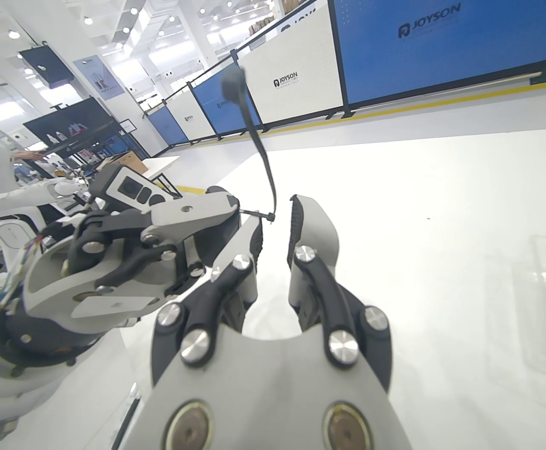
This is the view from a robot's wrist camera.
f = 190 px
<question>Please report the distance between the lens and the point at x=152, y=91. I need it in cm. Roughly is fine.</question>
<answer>432 cm</answer>
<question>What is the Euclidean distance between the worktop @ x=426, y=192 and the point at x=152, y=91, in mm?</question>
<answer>5846 mm</answer>
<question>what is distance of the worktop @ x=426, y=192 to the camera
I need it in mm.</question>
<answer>289 mm</answer>
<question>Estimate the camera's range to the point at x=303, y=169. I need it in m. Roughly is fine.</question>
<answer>0.47 m</answer>
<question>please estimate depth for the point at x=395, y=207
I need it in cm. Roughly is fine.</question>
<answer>29 cm</answer>
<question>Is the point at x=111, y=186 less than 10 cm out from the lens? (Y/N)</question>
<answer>N</answer>
